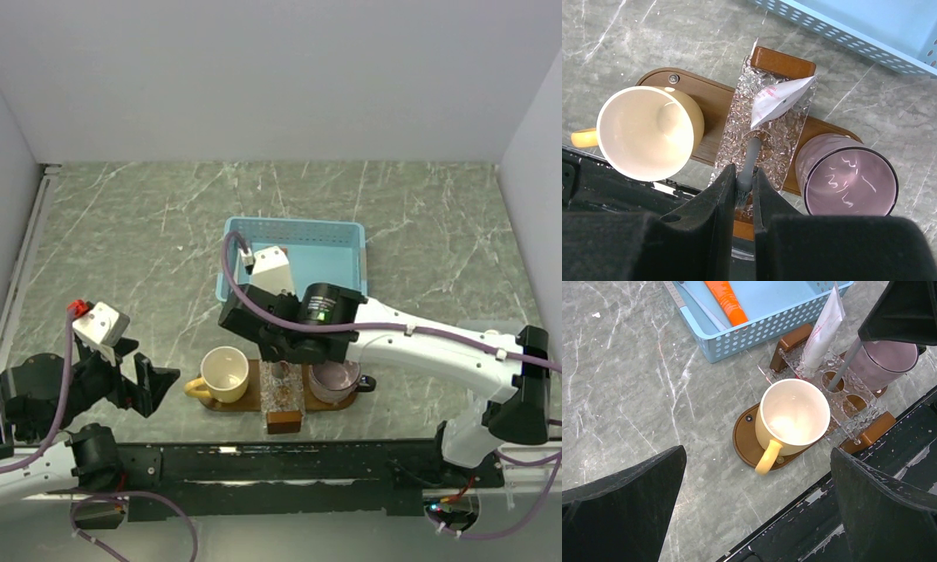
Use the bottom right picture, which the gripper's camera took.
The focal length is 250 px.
Q1. how far the grey-blue toothbrush at (843, 368) from gripper fingers
Tell me briefly.
A1. 23.1cm away.

Q2. How far should you strafe to line up with the slim pale-blue stick at (701, 306)? Tell me briefly.
A2. 11.8cm to the left, approximately.

Q3. Is the orange tube at (725, 297) located at the right of the gripper, in this picture? Yes or no?
A3. no

Q4. Would the dark-brown tray at (744, 437) remain out ahead of the end effector after it moves 5cm forward? Yes or no?
A4. yes

Q5. Ignoring left-right and up-down, how far ahead of the fingers along the approach axis is the slim pale-blue stick at (701, 306)? Tell me briefly.
A5. Around 37.1cm to go.

Q6. Say whether the arm needs to shift left or right to align with the dark-brown tray at (744, 437). Tell me briefly.
A6. The dark-brown tray at (744, 437)? left.

